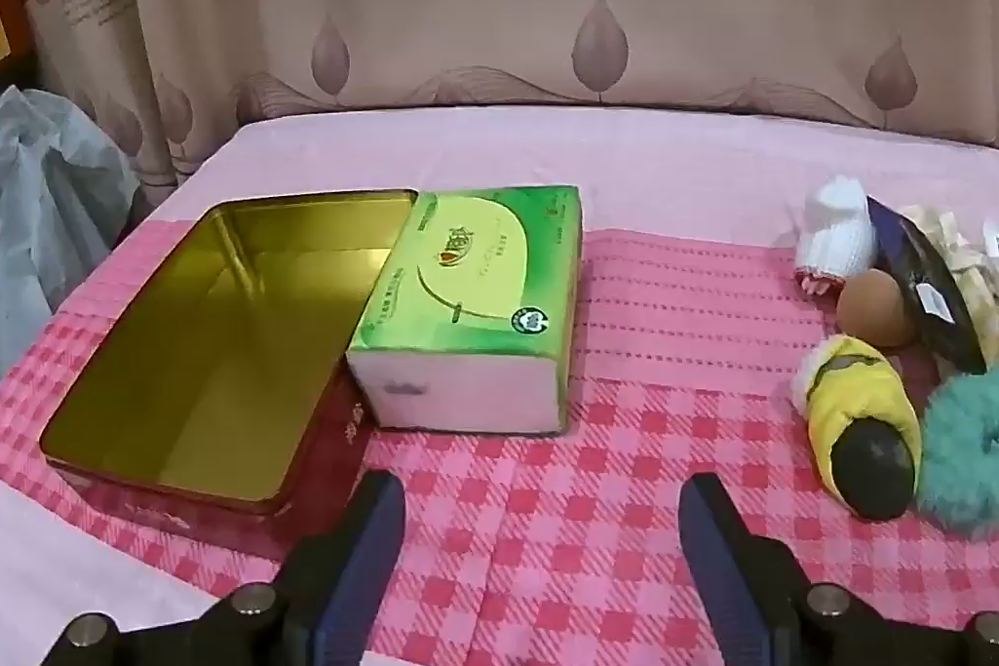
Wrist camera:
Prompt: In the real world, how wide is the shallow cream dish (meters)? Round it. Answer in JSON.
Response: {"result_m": null}

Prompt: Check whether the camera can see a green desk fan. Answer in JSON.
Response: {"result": false}

Prompt: empty gold tin visible? Answer in JSON.
Response: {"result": true}

Prompt: Locate a green tissue box and estimate the distance from the camera (meters). Answer in JSON.
Response: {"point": [473, 311], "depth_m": 0.27}

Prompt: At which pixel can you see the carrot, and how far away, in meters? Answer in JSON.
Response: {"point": null, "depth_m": null}

